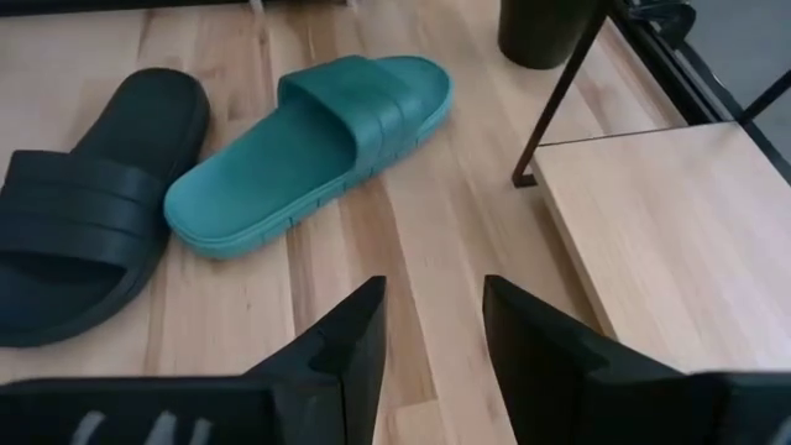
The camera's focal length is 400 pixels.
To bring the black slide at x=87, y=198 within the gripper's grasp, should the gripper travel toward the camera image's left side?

yes

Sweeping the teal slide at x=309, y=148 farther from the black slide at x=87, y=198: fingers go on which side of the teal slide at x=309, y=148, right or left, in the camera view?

left

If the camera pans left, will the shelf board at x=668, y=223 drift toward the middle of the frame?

no

